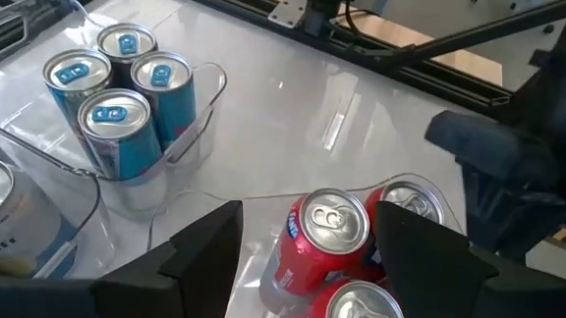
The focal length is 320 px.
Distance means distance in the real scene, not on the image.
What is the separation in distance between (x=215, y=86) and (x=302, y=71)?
0.147 meters

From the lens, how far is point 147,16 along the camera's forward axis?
539 mm

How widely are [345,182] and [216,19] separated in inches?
14.81

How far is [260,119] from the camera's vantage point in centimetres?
45.3

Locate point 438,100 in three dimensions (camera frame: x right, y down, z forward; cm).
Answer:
(26.9, -10.1, 54.7)

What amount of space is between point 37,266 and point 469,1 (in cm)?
297.6

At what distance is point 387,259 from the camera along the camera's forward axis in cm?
9.5

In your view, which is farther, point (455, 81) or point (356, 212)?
point (455, 81)

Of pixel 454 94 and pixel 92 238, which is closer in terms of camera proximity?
pixel 92 238

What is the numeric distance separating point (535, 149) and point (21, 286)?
0.664ft

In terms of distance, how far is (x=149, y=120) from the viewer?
0.764 ft

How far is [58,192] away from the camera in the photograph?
34.5 cm

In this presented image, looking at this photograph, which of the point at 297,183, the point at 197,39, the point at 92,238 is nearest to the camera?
the point at 92,238

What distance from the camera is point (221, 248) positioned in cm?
8.1

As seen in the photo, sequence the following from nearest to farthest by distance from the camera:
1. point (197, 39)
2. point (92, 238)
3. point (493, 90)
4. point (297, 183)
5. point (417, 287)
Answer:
point (417, 287) < point (92, 238) < point (297, 183) < point (197, 39) < point (493, 90)

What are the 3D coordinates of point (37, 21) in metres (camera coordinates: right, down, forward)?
(-0.364, -0.205, 0.469)

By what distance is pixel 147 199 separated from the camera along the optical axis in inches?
12.35

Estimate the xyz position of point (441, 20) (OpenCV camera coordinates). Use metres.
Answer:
(1.100, -0.964, 2.190)

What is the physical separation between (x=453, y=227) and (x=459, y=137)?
0.275 metres

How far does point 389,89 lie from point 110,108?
442mm

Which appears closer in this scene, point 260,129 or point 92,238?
point 92,238

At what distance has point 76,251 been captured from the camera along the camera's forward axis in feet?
1.028

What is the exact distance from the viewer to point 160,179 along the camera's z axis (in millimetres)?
294
